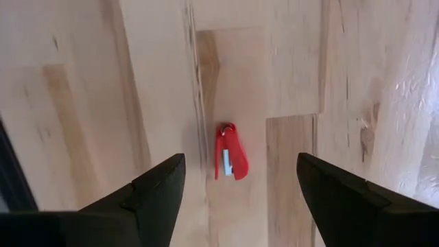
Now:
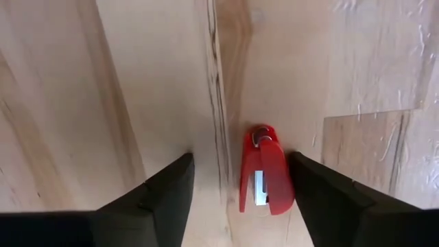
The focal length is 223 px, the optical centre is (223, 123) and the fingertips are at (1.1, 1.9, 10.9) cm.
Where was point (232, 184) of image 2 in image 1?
[209, 164]
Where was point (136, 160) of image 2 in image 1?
[145, 150]
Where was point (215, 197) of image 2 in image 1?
[198, 176]
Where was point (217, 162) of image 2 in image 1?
[199, 150]
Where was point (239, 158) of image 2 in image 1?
[213, 145]
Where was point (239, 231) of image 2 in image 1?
[215, 197]
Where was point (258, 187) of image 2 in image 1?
[226, 161]
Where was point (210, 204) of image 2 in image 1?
[194, 181]
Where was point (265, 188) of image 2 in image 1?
[230, 162]
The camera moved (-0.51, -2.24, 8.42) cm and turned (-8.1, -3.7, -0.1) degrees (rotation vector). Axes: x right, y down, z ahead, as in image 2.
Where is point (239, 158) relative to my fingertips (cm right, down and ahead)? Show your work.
Match in image 1: (213, 145)
Lens distortion: small
With the camera's turn undone = (213, 145) rotated by (8.1, 3.7, 0.1) degrees = (227, 113)
Parallax in y = 113 - 158 = -45 px
Pixels from centre = 113 - 123 = -10 px
Depth = (focal length · move down - pixels from centre · move ahead) / parallax = (223 · (-2.24) - (-10) · 8.42) / (-45) = (-499.52 - (-84.2)) / (-45) = -415.32 / (-45) = 9.2 cm
Right of the camera = (x - centre x) · depth / focal length = (239 - 223) · 9.2 / 223 = 0.7 cm
Down from the camera = (y - centre y) · depth / focal length = (158 - 123) · 9.2 / 223 = 1.4 cm
Offset = (right, down, depth) - fingertips = (0.7, 1.4, 9.2) - (1.1, 1.9, 10.9) = (-0.4, -0.5, -1.7) cm
Would closing now pinch that exact spot? yes
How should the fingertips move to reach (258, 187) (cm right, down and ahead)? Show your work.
Match in image 1: (226, 161)
Lens distortion: small
With the camera's turn undone = (226, 161) rotated by (8.1, 3.7, 0.1) degrees = (240, 129)
Parallax in y = 129 - 187 = -58 px
Pixels from centre = 129 - 123 = 6 px
Depth = (focal length · move down - pixels from centre · move ahead) / parallax = (223 · (-2.24) - 6 · 8.42) / (-58) = (-499.52 - 50.52) / (-58) = -550.04 / (-58) = 9.5 cm
Right of the camera = (x - centre x) · depth / focal length = (258 - 223) · 9.5 / 223 = 1.5 cm
Down from the camera = (y - centre y) · depth / focal length = (187 - 123) · 9.5 / 223 = 2.7 cm
Offset = (right, down, depth) - fingertips = (1.5, 2.7, 9.5) - (1.1, 1.9, 10.9) = (0.4, 0.8, -1.4) cm
Would closing now pinch that exact spot? yes
